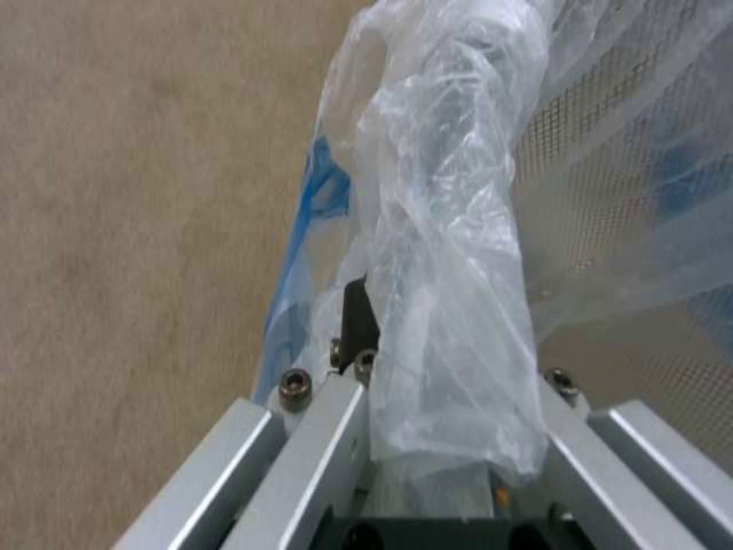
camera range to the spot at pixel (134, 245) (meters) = 0.46
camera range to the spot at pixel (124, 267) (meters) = 0.45
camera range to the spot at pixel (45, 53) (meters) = 0.53
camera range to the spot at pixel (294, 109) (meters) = 0.57
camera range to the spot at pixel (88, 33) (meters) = 0.55
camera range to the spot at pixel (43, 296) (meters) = 0.43
